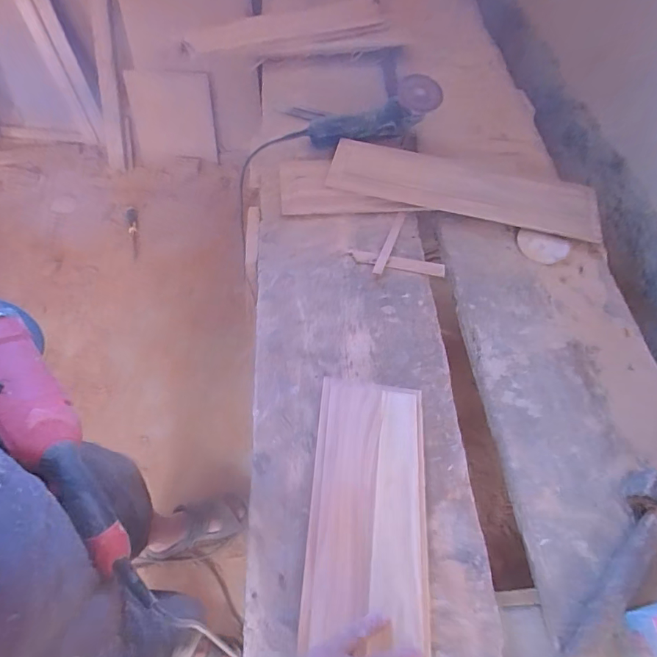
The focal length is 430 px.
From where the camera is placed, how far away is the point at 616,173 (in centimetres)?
101.6

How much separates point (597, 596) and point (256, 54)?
146.0cm

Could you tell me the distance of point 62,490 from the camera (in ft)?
1.400

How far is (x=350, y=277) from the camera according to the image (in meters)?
0.777

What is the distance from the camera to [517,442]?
0.620m

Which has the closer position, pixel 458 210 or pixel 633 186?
pixel 458 210

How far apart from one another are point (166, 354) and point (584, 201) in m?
1.284

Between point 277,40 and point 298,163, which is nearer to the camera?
point 298,163

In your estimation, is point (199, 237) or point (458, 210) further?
point (199, 237)

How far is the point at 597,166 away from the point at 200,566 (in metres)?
1.435

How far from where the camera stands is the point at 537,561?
0.554 m

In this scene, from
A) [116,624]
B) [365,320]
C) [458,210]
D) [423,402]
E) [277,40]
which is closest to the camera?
[116,624]

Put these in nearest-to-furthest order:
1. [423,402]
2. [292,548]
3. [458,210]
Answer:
[292,548] → [423,402] → [458,210]

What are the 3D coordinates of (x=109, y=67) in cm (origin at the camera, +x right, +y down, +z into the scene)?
(-97.9, -116.7, 191.1)

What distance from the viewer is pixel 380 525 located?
1.772 feet

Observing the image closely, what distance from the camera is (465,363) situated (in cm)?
143.7

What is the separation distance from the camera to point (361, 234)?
2.741 feet

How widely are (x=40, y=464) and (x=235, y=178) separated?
1.759 metres

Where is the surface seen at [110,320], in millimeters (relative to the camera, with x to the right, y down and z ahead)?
(-779, -30, 1525)

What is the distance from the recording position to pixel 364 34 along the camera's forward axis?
3.951 feet

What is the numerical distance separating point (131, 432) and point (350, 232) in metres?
0.926

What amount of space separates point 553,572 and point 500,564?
0.743 meters

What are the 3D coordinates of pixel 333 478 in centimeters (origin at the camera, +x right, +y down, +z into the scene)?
(0.6, 20.4, 57.8)
